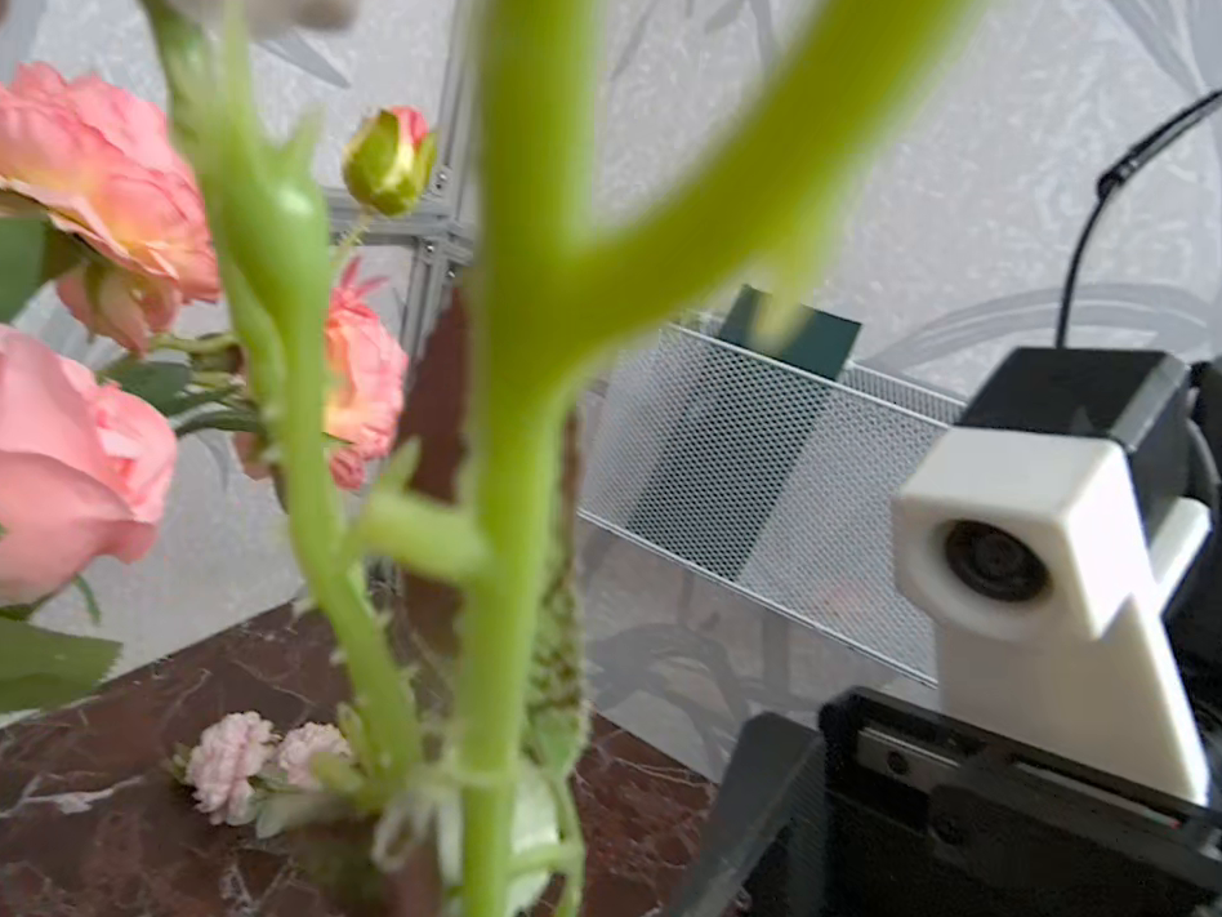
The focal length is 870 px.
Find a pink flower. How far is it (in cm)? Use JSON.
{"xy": [50, 449], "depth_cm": 18.2}
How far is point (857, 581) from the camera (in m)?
0.689
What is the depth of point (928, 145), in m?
0.676
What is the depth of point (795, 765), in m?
0.206
